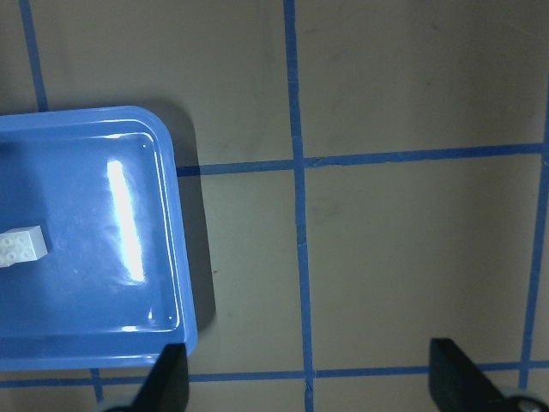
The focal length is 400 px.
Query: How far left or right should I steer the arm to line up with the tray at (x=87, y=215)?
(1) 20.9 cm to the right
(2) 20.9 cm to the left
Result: (2)
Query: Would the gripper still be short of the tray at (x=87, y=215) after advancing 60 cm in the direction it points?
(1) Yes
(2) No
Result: (2)
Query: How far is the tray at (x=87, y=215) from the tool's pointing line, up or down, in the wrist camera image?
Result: 1.9 cm up
